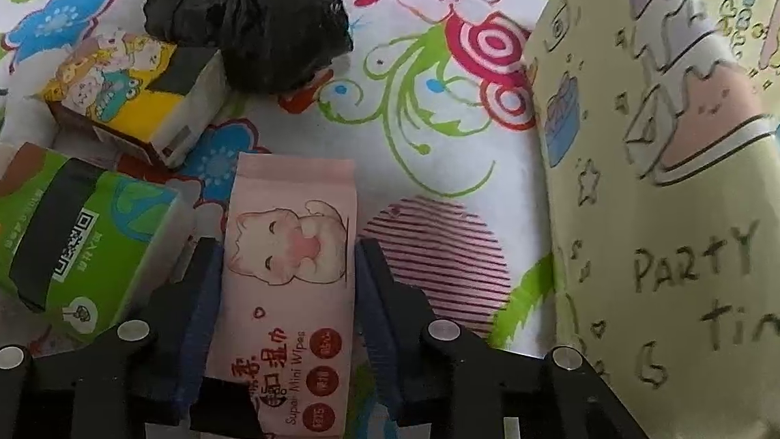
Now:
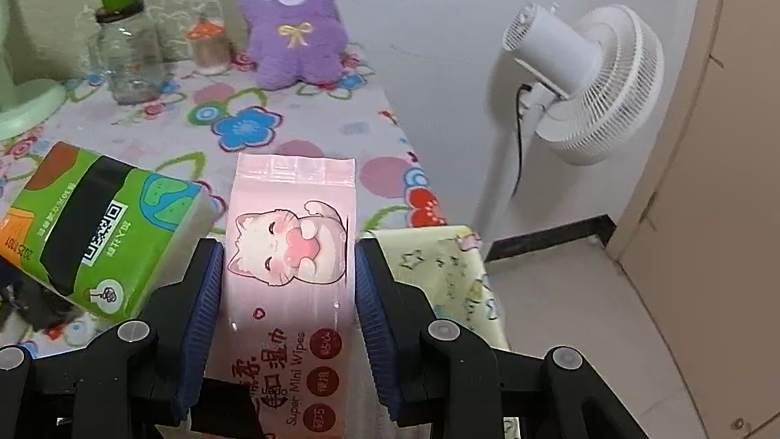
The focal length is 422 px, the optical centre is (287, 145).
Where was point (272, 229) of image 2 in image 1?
moved
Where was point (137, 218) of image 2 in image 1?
moved
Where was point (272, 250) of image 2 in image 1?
moved
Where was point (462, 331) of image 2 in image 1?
on the gripper
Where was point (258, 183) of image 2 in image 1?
moved
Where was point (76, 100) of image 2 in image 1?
out of view
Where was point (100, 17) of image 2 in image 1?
out of view
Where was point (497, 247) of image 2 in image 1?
hidden
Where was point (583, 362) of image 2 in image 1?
on the gripper
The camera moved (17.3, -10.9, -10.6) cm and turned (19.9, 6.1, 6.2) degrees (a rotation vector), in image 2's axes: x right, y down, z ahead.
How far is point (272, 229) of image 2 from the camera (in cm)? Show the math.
Match in image 1: it moved, so can't triangulate
Depth by eye: about 12.2 cm
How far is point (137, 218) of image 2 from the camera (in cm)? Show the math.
Match in image 1: it moved, so can't triangulate
Depth by eye: about 12.3 cm
